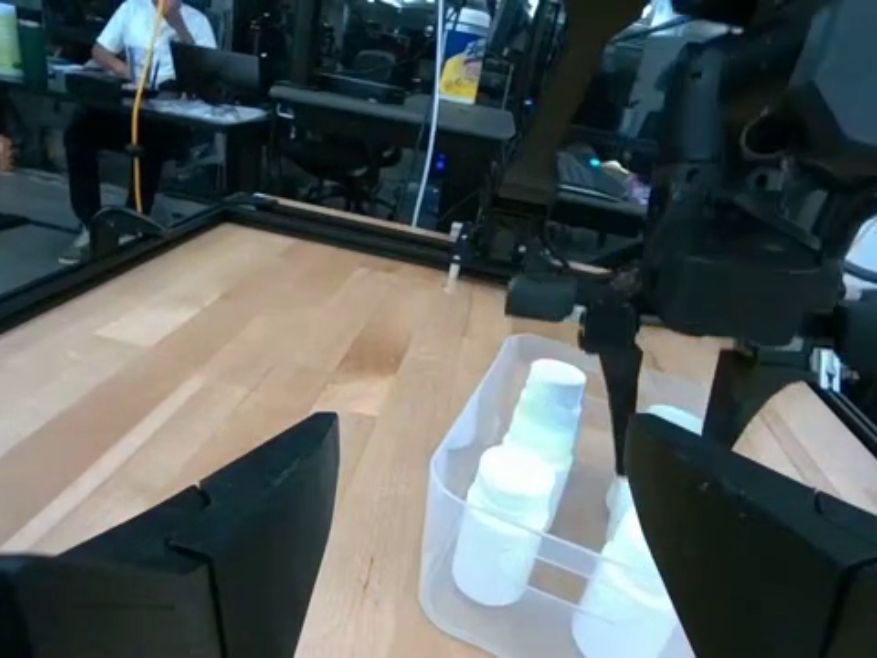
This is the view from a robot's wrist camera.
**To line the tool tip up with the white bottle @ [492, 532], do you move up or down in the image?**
Down.

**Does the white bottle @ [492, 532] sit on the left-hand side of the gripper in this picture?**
No.

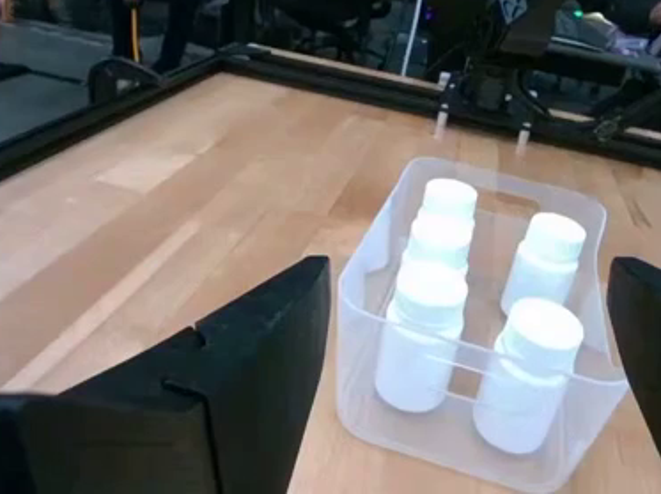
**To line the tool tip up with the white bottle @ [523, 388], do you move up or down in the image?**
Down.

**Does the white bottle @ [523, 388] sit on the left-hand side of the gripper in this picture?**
No.

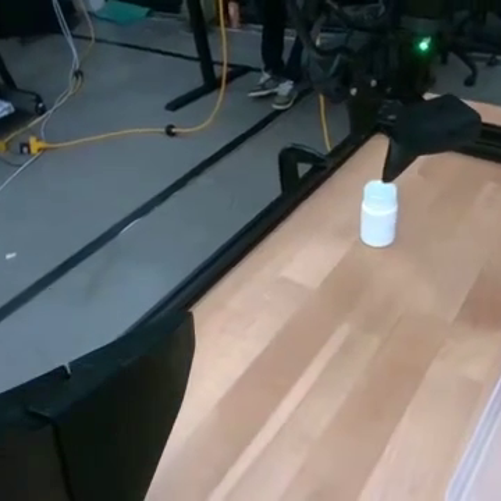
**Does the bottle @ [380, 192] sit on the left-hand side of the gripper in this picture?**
No.

